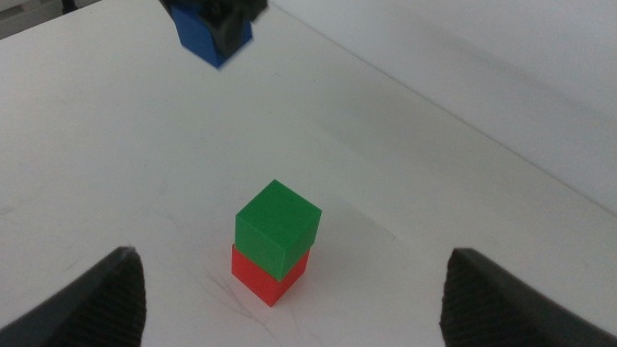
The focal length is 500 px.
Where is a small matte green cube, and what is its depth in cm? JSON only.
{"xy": [278, 218], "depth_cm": 38.2}
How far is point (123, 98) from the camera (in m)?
0.61
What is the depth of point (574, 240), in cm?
52.3
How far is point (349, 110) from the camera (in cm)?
63.2
